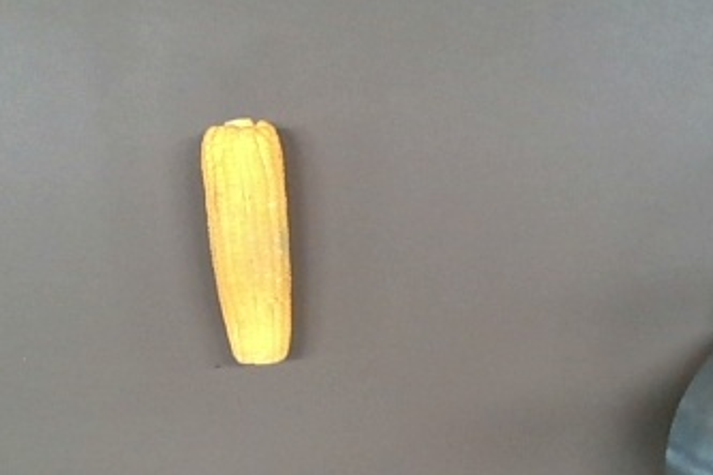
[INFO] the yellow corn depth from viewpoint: 49.8 centimeters.
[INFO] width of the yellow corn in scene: 4.8 centimeters.
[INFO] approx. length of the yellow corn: 15.3 centimeters.
